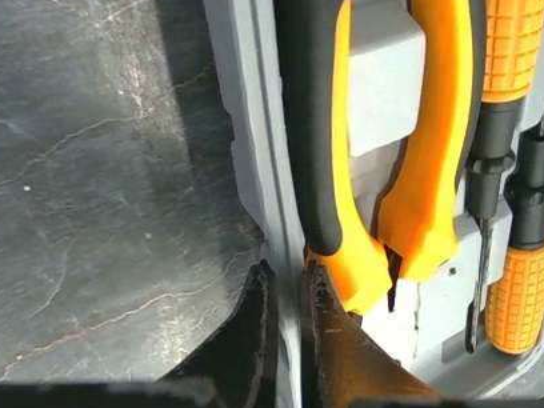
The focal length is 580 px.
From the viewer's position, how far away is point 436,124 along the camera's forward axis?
148 mm

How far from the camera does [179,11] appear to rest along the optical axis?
124 millimetres

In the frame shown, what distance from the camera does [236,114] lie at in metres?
0.125

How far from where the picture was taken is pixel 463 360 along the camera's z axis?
0.226 metres

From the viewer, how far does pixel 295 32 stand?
11.6cm

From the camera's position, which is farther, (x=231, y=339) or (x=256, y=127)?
(x=256, y=127)

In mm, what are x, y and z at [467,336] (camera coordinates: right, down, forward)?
(75, 51, 216)

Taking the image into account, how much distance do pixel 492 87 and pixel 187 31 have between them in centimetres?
8.2

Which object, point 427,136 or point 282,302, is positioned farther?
point 427,136

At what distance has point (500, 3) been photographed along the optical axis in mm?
141

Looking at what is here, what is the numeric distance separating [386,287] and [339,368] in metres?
0.083

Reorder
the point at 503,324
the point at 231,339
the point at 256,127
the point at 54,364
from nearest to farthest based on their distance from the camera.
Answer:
the point at 231,339, the point at 256,127, the point at 54,364, the point at 503,324

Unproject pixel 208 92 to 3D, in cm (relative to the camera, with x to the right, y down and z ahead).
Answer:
(-1.4, -2.6, 13.5)

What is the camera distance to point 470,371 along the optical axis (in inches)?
8.92

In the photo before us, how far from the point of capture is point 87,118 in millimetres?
124

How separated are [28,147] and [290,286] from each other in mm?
61

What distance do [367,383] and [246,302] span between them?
4.3cm

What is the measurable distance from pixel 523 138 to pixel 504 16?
2.01 inches

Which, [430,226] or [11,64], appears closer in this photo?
[11,64]

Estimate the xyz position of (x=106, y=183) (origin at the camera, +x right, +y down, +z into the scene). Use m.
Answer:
(-0.037, -0.005, 0.132)

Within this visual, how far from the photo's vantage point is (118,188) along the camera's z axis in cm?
13.4

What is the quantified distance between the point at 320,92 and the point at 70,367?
94 mm

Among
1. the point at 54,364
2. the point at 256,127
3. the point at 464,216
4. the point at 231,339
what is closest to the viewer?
the point at 231,339
